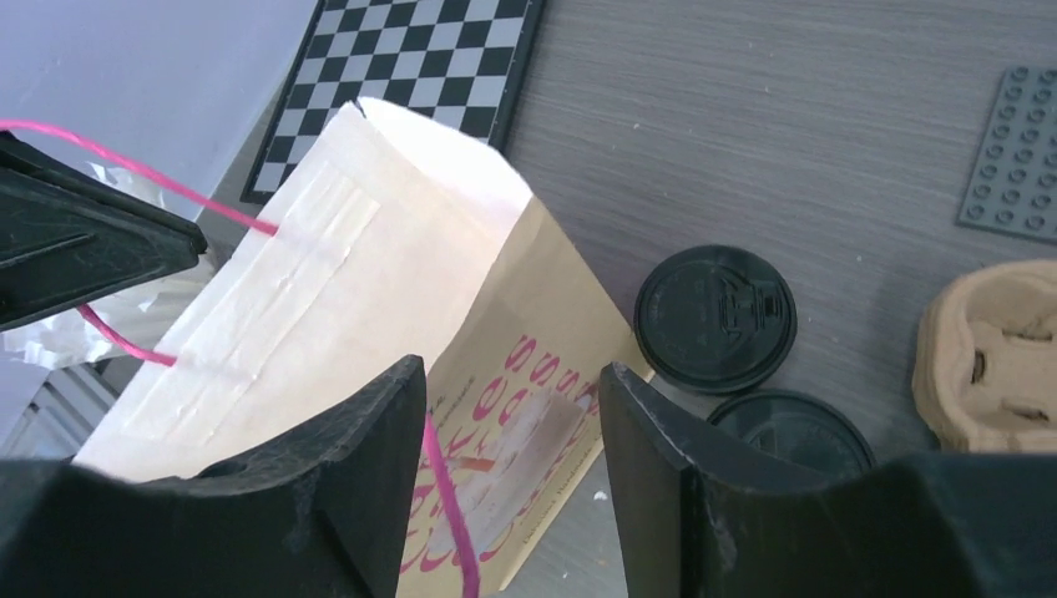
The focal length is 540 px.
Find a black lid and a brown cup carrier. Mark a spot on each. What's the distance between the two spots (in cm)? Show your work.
Black lid: pixel (713, 304), depth: about 30.8 cm
Brown cup carrier: pixel (985, 368), depth: about 31.2 cm
Difference in the image plane: about 16.6 cm
Depth difference = 31.2 - 30.8 = 0.4 cm
Distance = sqrt(difference in the image plane^2 + depth difference^2) = sqrt(16.6^2 + 0.4^2) = 16.6 cm
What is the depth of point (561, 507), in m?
0.407
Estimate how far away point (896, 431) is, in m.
0.354
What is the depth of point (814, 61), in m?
0.449
